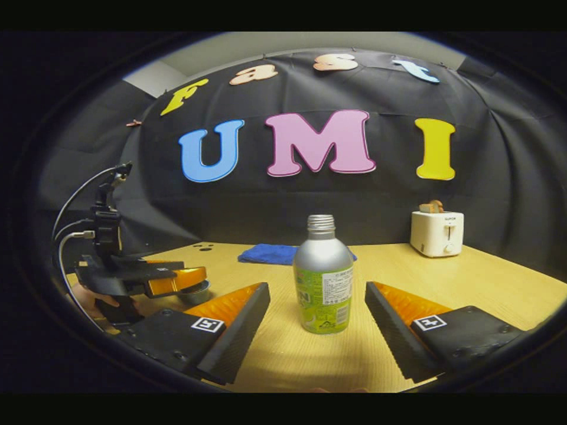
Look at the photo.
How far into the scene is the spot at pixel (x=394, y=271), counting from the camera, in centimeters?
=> 37.2cm.
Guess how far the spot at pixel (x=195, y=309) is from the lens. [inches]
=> 3.9in.
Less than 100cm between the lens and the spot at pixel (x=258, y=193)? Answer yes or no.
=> Yes.
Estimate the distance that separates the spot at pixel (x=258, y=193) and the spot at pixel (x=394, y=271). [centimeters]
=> 52.9cm.
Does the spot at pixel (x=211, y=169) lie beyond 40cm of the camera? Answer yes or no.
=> Yes.
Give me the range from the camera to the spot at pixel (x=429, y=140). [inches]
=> 18.5in.
